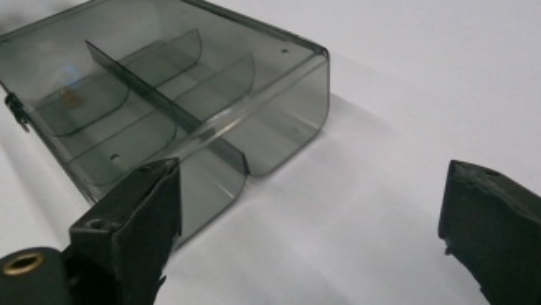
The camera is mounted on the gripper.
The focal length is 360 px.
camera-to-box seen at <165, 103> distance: 0.202 m
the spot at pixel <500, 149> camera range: 0.176 m
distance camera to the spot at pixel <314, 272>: 0.145 m
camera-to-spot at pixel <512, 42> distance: 0.240 m
